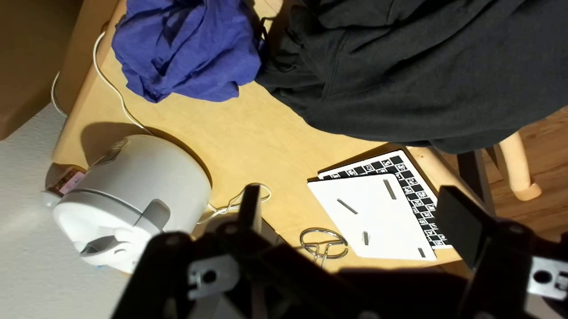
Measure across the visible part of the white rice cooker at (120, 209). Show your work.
Actual size ≈ 31.2 cm
Opposite edges: (72, 243), (194, 159)
Size in pixels = √((194 − 72)² + (243 − 159)²) = 148 px
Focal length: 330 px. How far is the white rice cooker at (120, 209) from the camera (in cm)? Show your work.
Distance from the camera = focal length × actual size / size in pixels = 330 × 31.2 / 148 = 69.6 cm
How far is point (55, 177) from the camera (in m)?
0.966
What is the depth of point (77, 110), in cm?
80.0
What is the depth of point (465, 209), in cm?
13.3
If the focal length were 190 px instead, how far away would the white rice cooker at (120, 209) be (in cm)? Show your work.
Distance from the camera = focal length × actual size / size in pixels = 190 × 31.2 / 148 = 40.1 cm
